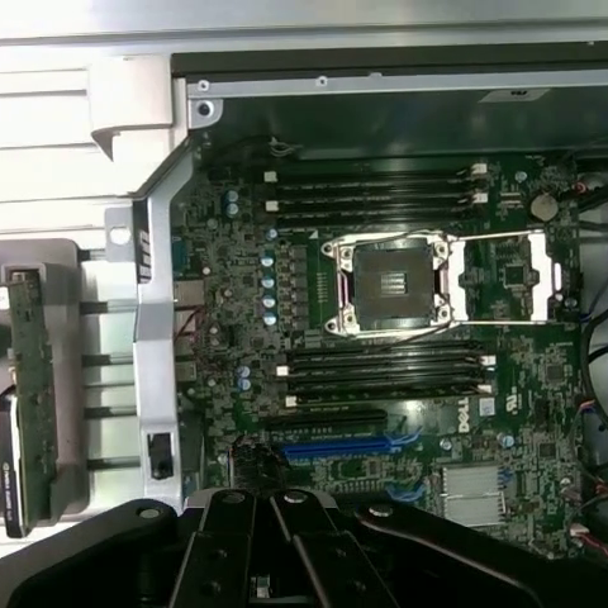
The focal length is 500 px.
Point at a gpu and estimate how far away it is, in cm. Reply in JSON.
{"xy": [27, 407], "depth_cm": 30.3}
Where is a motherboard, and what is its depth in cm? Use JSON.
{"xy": [386, 329], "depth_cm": 36.2}
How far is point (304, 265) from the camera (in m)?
0.354
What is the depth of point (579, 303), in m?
0.366
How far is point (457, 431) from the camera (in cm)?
36.8
